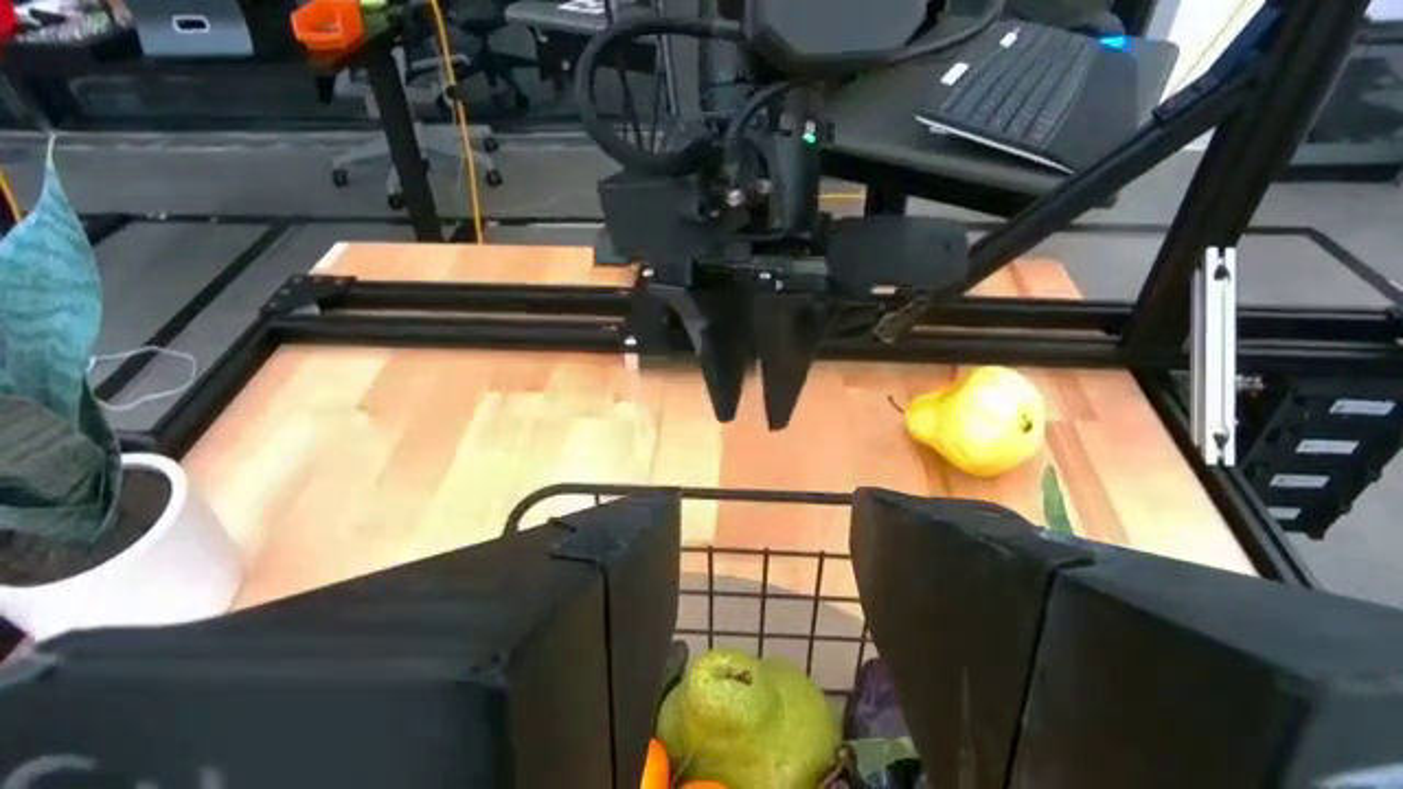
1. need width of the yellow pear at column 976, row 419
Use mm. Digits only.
75
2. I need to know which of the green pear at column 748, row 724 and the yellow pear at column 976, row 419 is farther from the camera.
yellow pear
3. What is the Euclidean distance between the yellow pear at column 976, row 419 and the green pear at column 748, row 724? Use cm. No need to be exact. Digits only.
27
